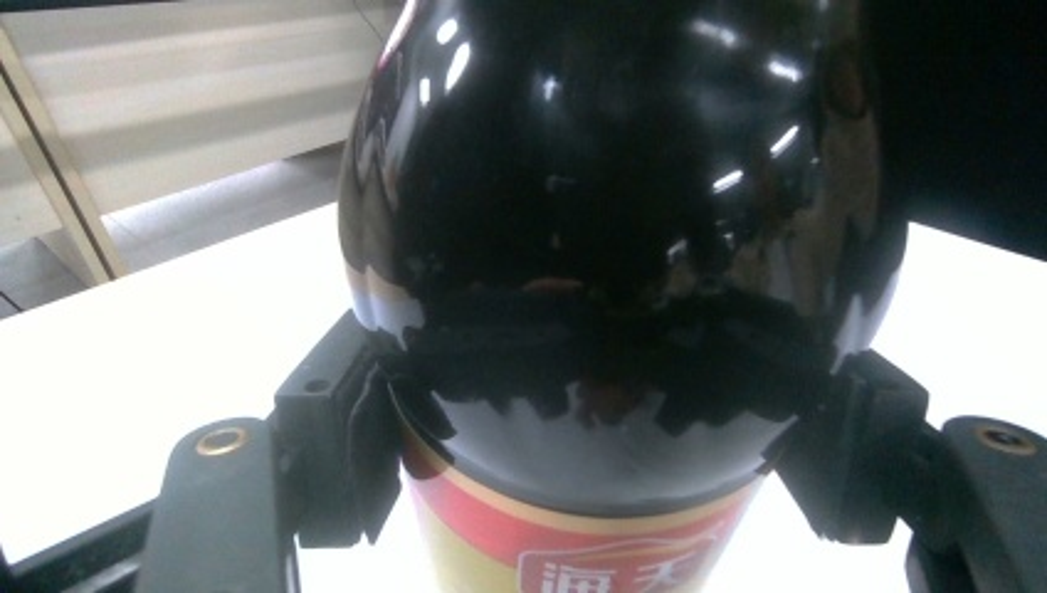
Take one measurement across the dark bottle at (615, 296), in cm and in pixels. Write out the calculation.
Physical size ≈ 6.3 cm
Endpoints: (354, 296), (887, 296)
Size in pixels = 887 - 354 = 533 px
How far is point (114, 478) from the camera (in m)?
0.206
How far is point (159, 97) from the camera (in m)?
1.205
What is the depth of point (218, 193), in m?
1.681
